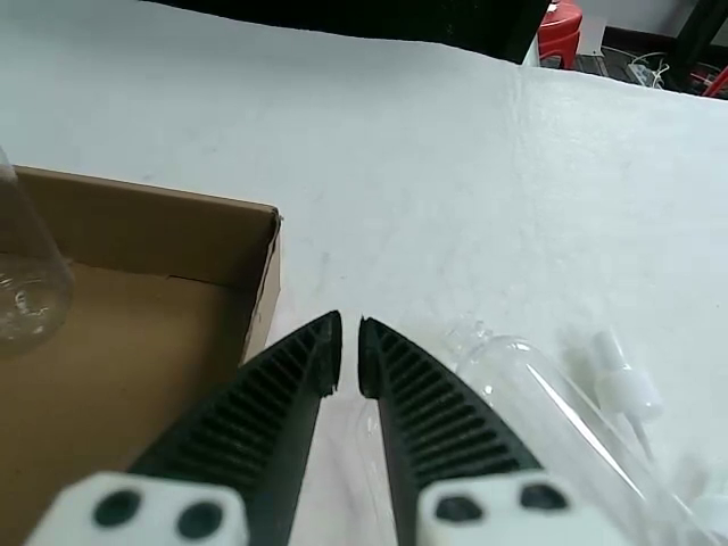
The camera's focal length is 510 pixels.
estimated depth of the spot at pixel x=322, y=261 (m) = 0.270
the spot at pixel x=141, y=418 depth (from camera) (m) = 0.204
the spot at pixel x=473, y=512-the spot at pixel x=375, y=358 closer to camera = spot at pixel x=473, y=512
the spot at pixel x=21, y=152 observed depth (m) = 0.298
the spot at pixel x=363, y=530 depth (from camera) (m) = 0.187
